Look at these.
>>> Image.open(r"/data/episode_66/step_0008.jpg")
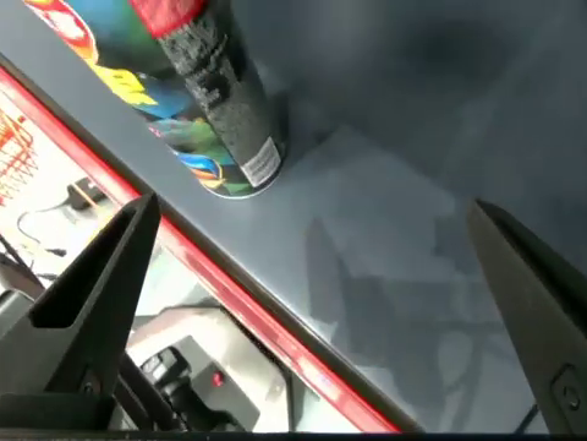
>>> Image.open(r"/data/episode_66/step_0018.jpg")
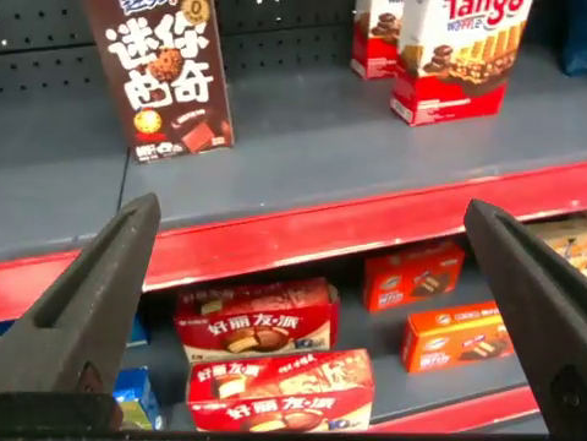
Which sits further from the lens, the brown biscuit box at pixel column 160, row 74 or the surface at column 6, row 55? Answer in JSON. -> {"value": "surface at column 6, row 55"}
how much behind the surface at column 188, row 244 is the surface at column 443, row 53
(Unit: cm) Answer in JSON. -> {"value_cm": 7.2}
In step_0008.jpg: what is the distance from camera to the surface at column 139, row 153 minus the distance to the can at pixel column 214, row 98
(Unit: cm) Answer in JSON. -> {"value_cm": 12.8}
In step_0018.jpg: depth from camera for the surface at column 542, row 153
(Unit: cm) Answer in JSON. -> {"value_cm": 32.6}
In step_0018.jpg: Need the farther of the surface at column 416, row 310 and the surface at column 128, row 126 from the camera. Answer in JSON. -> {"value": "surface at column 416, row 310"}
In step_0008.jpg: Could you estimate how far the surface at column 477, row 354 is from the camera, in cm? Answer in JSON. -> {"value_cm": 22.8}
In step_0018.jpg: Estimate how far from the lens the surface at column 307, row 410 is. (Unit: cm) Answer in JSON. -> {"value_cm": 50.2}
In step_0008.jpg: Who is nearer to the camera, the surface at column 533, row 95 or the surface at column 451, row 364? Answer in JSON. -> {"value": "surface at column 451, row 364"}
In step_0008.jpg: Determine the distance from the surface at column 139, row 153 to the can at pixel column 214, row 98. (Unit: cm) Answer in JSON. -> {"value_cm": 15.2}
